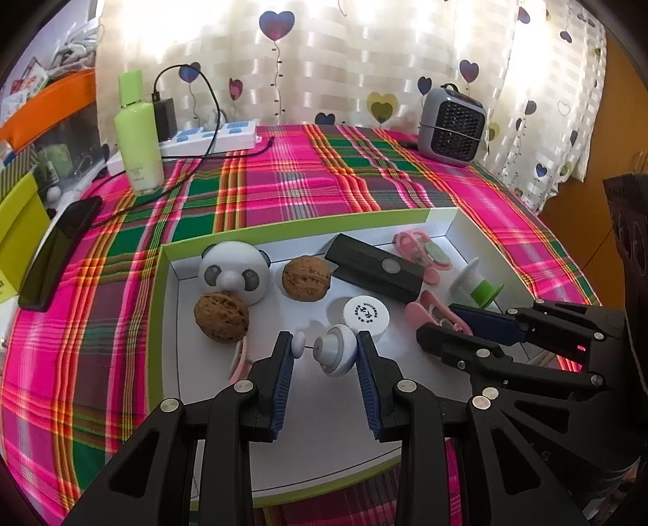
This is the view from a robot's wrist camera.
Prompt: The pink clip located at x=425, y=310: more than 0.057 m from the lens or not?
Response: Yes

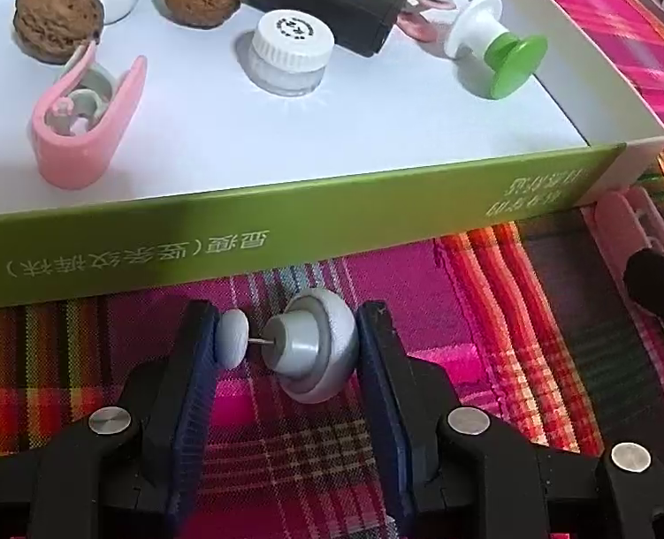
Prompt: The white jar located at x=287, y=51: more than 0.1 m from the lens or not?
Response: Yes

